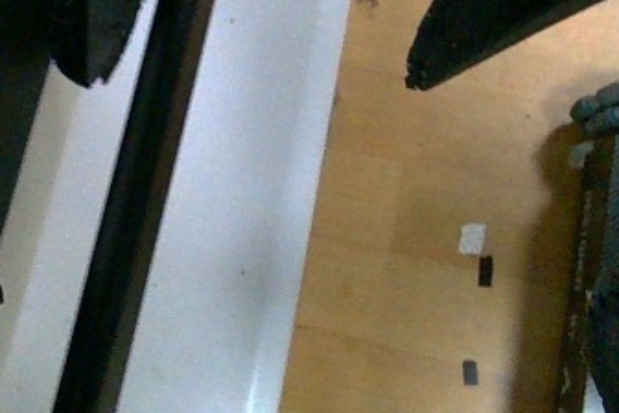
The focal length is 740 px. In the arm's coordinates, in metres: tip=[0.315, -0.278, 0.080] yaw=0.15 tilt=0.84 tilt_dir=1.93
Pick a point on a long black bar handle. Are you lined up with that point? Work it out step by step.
Long black bar handle: pixel (131, 227)
Going straight down, the gripper lands at: (362, 323)
Offset right in the image ≈ -0.022 m
Offset up in the image ≈ 0.005 m
Image right, in the arm's axes = (cos(yaw), sin(yaw)) = (cos(0.15), sin(0.15)) = (0.989, 0.149)
Image up, in the arm's axes = (-sin(yaw), cos(yaw)) = (-0.149, 0.989)
Move = offset right * image right + offset up * image up = -0.022 * (0.989, 0.149) + 0.005 * (-0.149, 0.989) = (-0.023, 0.002) m
New position = tip + move = (0.315, -0.278) + (-0.023, 0.002) = (0.292, -0.276) m
Distance to move = sqrt((-0.023)^2 + 0.002^2) = 0.023 m
Lined up (within 0.02 m)? 0.023 >= 0.02, so no
